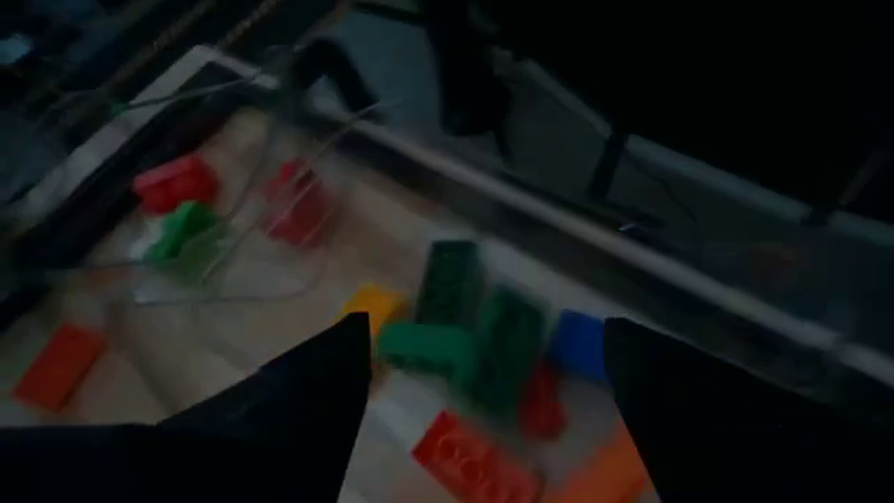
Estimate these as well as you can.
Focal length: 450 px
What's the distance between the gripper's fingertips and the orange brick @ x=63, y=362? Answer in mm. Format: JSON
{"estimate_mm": 421}
